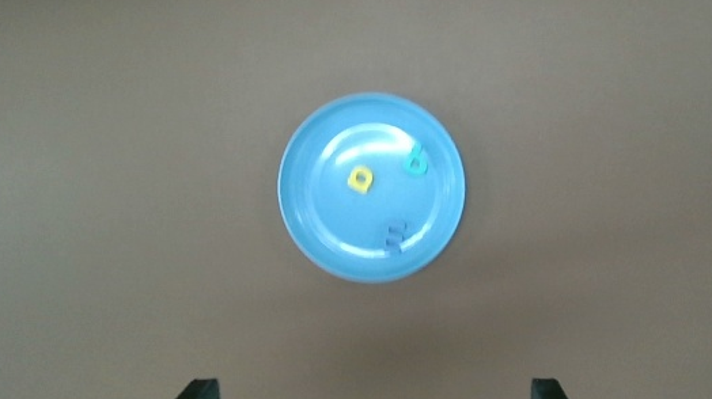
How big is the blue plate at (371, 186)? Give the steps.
True size: about 19.9 cm
Edges: (372, 94), (372, 281)
Size in pixels = 281 - 94 = 187 px
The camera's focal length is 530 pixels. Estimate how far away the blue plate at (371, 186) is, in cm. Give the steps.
Distance = focal length * true size / size in pixels = 530 * 19.9 / 187 = 56.4 cm
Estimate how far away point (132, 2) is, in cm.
57.1
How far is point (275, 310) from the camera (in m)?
0.588
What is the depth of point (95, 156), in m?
0.581
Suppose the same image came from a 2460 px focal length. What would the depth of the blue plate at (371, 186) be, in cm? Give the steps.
Distance = focal length * true size / size in pixels = 2460 * 19.9 / 187 = 261.8 cm
